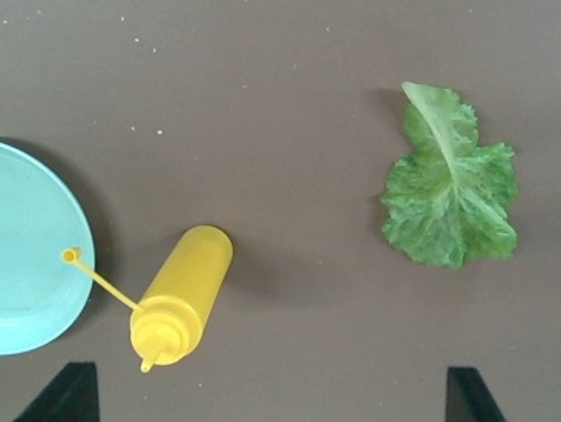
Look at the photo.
(1) The leaf at (451, 192) sideways from the fingers: how far?
Solution: Looks like 12.4 centimeters right.
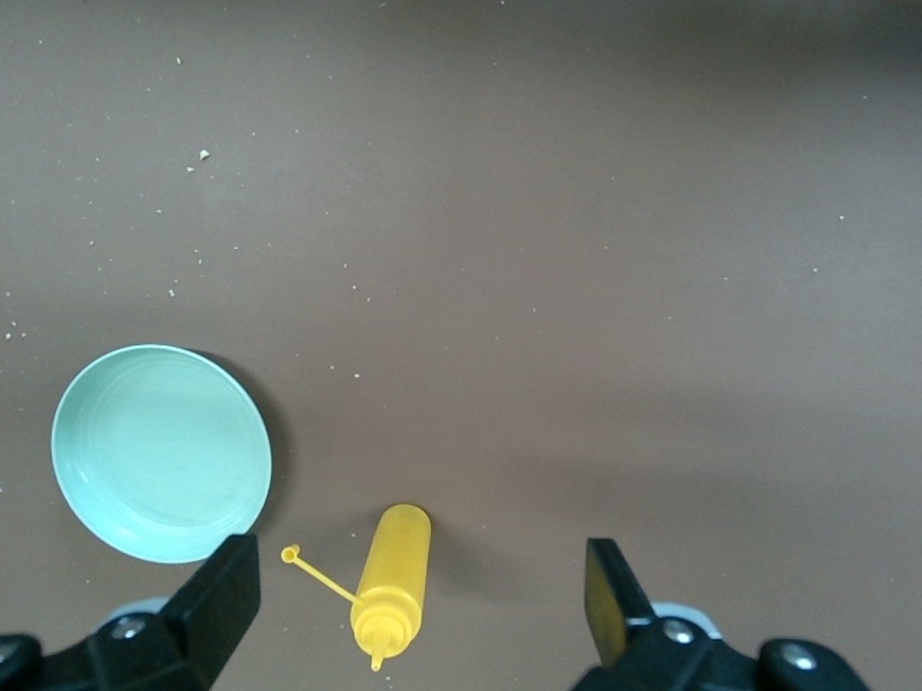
(2) The mint green plate at (162, 454) sideways from the fingers: how far?
Solution: Looks like 26.3 centimeters left.
